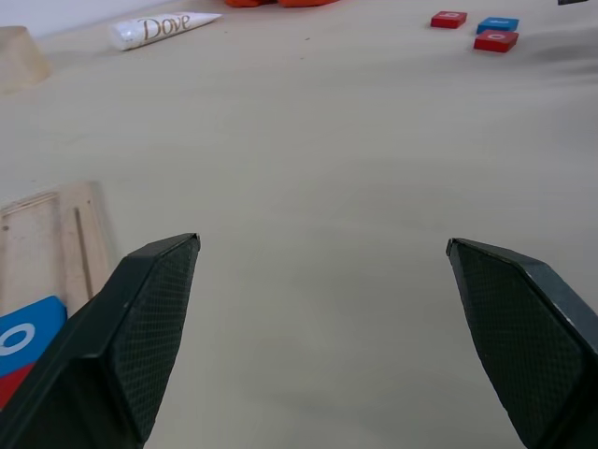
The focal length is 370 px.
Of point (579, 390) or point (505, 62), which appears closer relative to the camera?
point (579, 390)

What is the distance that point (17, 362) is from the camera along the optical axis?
0.414 feet

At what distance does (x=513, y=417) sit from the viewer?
72mm

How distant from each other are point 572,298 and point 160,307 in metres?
0.077

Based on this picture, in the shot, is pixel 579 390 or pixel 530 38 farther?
pixel 530 38

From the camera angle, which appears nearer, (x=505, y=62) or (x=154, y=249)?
(x=154, y=249)

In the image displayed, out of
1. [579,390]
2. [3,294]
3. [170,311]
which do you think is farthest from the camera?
[3,294]

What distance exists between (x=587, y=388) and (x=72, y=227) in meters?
0.214

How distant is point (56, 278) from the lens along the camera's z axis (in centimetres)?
16.5

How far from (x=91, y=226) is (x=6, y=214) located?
0.064 meters

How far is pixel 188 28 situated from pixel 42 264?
42.3 cm

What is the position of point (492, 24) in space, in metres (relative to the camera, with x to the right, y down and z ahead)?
(0.171, -0.179, 0.317)

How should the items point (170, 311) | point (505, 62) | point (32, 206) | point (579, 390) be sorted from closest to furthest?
point (579, 390)
point (170, 311)
point (32, 206)
point (505, 62)

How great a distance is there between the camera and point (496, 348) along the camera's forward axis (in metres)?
0.078

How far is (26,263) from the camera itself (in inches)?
6.92

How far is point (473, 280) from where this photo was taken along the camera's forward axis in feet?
0.292

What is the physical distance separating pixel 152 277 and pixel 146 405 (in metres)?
0.024

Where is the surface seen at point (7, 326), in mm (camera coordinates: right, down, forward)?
(-113, 39, 140)

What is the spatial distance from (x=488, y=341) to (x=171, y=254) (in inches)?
2.88

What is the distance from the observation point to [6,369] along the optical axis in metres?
0.125

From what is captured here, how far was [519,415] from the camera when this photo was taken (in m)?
0.070

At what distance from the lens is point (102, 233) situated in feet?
0.609

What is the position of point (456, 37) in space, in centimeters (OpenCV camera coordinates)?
(14.8, -17.8, 33.9)
